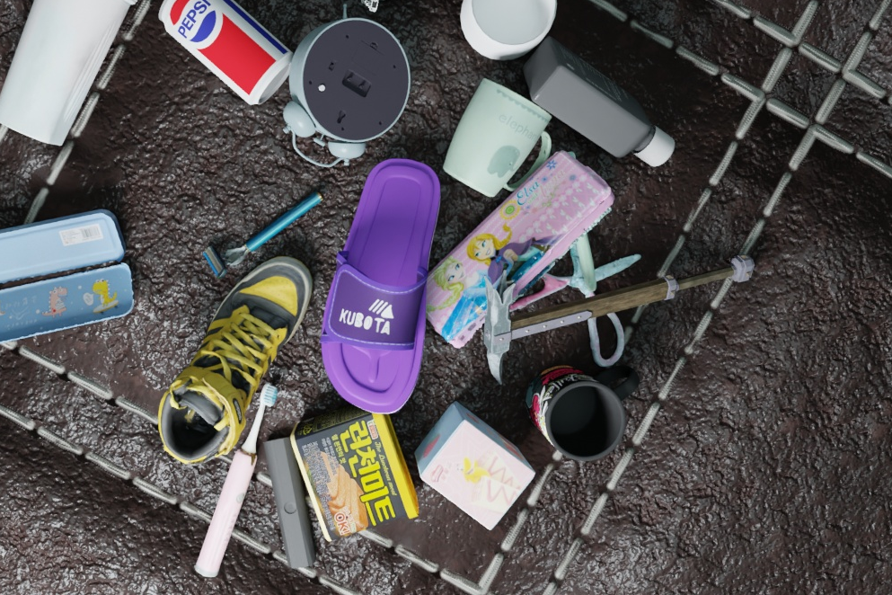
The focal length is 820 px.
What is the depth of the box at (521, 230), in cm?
88.3
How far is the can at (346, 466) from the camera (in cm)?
88.7
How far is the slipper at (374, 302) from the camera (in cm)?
83.3
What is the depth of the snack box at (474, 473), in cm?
87.8
